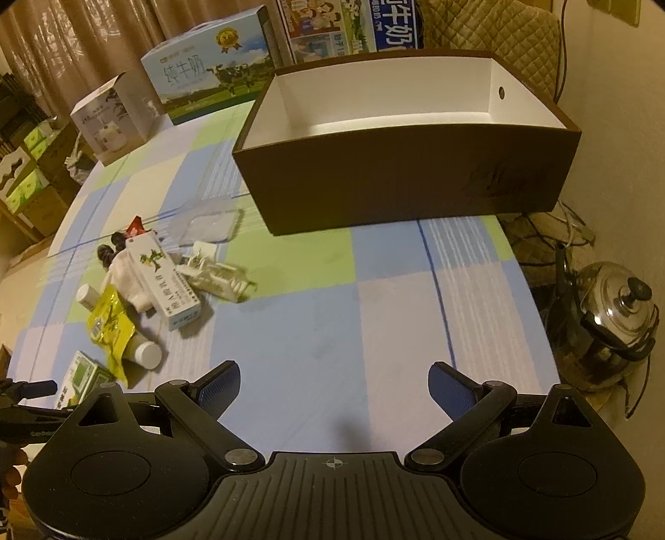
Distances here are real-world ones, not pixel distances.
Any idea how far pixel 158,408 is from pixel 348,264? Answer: About 25.5 cm.
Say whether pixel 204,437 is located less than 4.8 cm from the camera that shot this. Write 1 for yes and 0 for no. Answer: 0
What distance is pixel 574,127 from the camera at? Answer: About 22.5 cm.
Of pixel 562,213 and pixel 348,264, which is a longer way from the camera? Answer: Pixel 562,213.
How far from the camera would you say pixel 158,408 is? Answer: About 7.6 cm.
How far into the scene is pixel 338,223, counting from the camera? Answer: About 34.3 cm.
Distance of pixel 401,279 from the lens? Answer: About 29.6 cm.
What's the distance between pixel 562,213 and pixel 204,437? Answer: About 92.8 cm.
